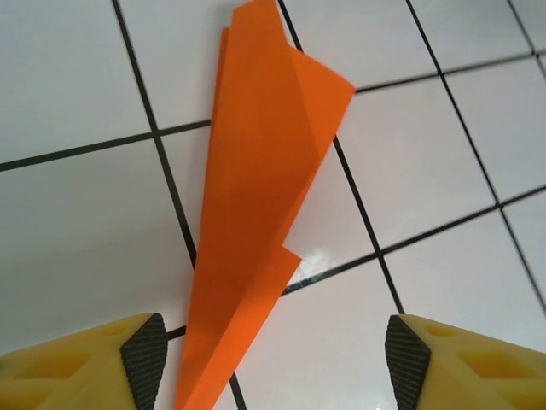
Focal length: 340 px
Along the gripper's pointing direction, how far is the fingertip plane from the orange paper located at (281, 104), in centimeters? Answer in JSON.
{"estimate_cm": 10.5}
